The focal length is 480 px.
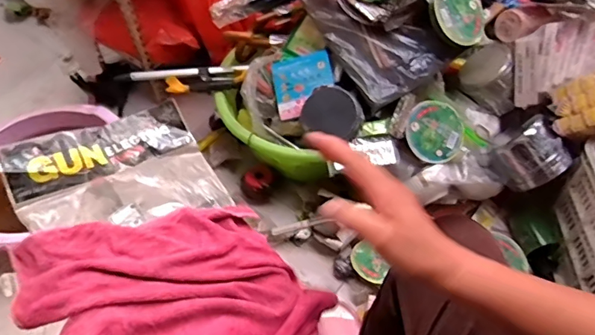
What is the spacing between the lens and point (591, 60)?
960mm

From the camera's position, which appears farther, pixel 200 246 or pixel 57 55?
pixel 57 55

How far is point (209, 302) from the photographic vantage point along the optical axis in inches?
16.83

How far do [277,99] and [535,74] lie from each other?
22.10 inches

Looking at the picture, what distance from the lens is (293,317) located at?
43.3 cm

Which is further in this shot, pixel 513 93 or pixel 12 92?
pixel 12 92

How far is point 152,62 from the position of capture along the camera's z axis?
4.252ft

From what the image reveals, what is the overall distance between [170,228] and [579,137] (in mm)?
821

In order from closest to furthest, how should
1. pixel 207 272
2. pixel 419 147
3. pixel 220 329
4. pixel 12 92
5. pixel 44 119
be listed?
pixel 220 329
pixel 207 272
pixel 419 147
pixel 44 119
pixel 12 92

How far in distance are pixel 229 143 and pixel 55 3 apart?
1.785 feet

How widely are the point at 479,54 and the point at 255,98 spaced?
53.1cm

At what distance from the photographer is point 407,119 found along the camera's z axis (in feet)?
3.408

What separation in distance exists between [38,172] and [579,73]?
3.268 feet

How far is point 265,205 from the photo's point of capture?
1178mm

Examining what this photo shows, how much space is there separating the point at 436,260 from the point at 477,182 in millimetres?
715

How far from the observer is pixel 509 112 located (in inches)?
43.97

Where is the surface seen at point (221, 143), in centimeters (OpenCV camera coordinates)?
(-20.6, -6.6, 128.8)

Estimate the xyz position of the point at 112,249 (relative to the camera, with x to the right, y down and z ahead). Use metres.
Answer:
(-0.173, 0.076, 0.446)

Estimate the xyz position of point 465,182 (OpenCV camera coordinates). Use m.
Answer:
(0.362, 0.033, 1.026)

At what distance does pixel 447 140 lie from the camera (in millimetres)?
1051

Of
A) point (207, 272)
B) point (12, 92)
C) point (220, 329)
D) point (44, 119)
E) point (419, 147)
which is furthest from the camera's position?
point (12, 92)

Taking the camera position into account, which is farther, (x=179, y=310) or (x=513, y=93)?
(x=513, y=93)

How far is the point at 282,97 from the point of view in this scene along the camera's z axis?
3.610ft
